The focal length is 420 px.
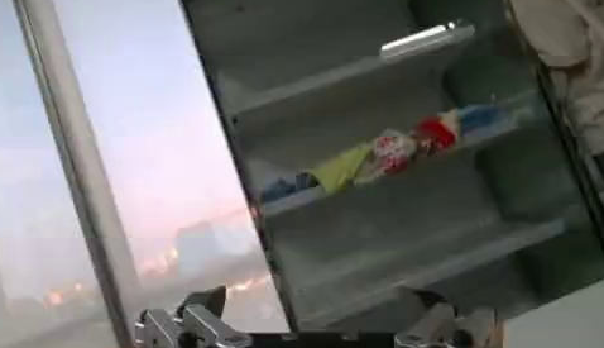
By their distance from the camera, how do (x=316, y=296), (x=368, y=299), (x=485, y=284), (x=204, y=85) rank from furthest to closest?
(x=204, y=85) > (x=485, y=284) > (x=316, y=296) > (x=368, y=299)

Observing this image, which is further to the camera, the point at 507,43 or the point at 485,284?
the point at 485,284

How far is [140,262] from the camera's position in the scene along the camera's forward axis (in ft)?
5.771

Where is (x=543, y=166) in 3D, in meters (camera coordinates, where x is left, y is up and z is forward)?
(-0.789, 0.024, 1.385)

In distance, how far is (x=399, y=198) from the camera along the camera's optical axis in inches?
65.60

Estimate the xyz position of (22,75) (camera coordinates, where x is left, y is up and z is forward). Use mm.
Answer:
(1247, 439, 1818)

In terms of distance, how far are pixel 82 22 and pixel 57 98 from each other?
362 mm

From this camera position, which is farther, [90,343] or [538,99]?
[90,343]

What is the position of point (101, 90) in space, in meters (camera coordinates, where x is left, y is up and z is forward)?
(0.888, 0.369, 1.826)

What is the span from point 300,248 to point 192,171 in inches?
23.26

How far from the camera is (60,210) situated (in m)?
1.761

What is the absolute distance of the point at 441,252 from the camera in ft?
4.847

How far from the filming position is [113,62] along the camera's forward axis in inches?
72.65

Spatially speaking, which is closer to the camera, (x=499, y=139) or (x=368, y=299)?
(x=368, y=299)

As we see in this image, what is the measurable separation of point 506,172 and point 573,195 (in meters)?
0.305

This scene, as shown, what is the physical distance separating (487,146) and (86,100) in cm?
169.3

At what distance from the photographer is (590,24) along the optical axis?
119.1cm

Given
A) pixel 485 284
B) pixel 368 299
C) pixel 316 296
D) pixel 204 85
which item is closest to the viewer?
pixel 368 299

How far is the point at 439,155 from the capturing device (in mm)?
1316

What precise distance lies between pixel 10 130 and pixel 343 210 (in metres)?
1.486

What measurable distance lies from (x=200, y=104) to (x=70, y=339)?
45.46 inches

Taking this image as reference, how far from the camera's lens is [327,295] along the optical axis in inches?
55.79

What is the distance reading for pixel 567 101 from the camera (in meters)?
1.313
